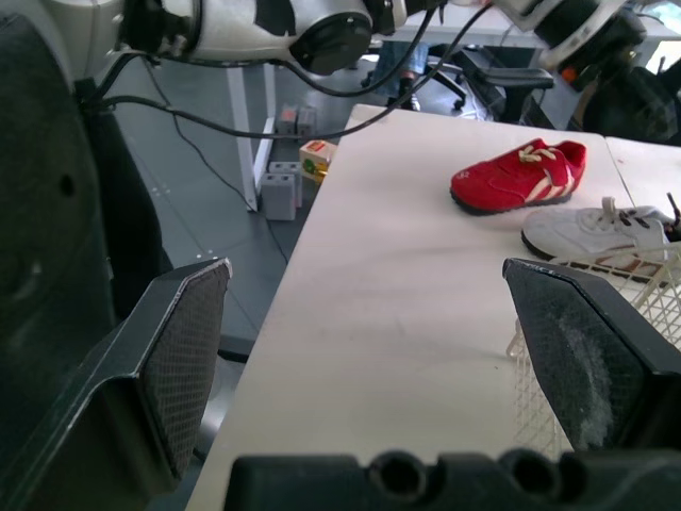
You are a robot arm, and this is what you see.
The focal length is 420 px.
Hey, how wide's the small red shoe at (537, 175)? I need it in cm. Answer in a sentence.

Measured across, the small red shoe at (537, 175) comes to 7.2 centimetres.

